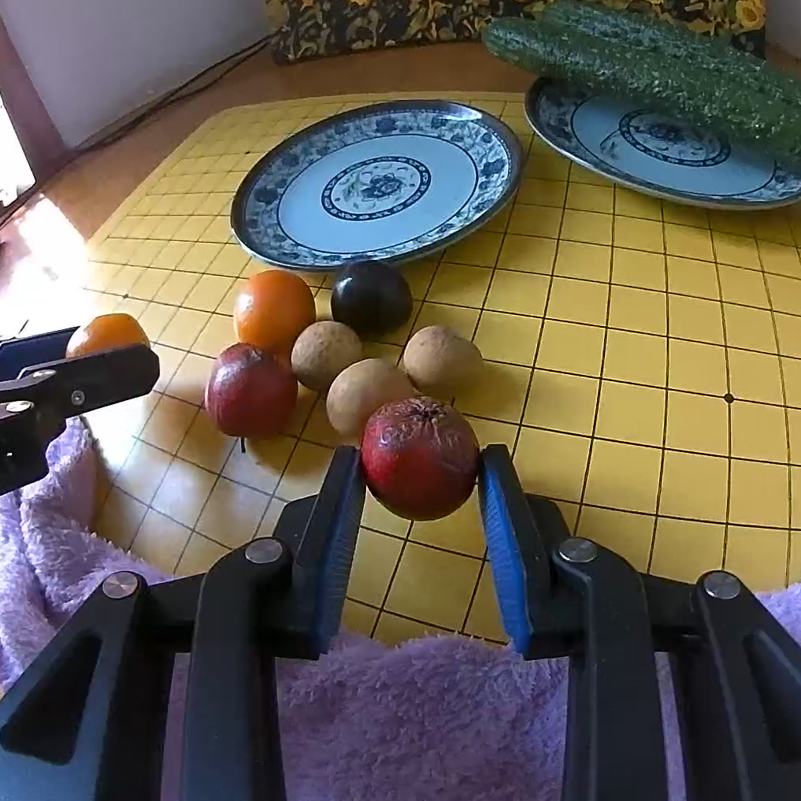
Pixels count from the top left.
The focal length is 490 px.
| the wrinkled red fruit at pixel (420,450) real width (metres) | 0.027 |
| nearer of the wrinkled red fruit at pixel (420,450) and the dark fruit at pixel (372,301) | wrinkled red fruit |
| object width the dark fruit at pixel (372,301) (metres) | 0.029 |
